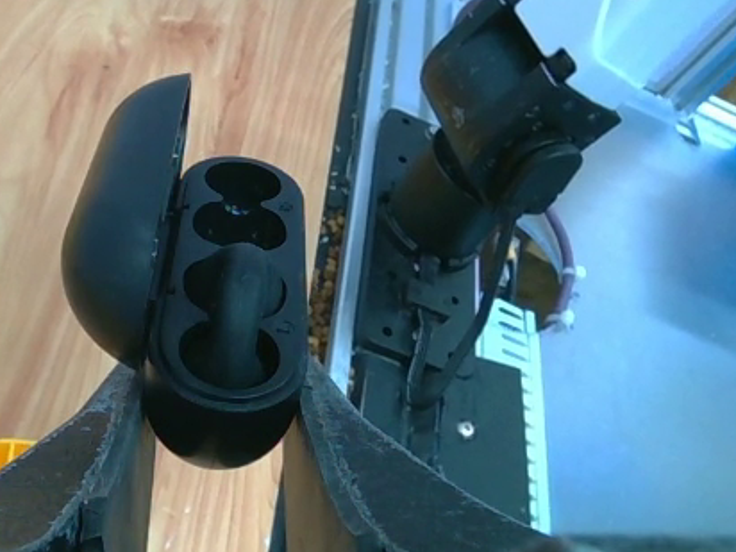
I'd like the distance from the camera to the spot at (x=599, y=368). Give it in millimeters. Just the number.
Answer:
501
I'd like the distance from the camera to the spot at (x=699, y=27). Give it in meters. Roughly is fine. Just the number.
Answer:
0.71
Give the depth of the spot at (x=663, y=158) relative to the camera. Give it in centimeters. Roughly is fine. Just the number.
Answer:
69
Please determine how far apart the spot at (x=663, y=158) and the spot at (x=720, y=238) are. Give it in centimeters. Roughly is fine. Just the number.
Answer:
8
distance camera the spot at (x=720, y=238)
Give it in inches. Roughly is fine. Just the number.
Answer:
26
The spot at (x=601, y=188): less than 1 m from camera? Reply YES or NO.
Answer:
YES
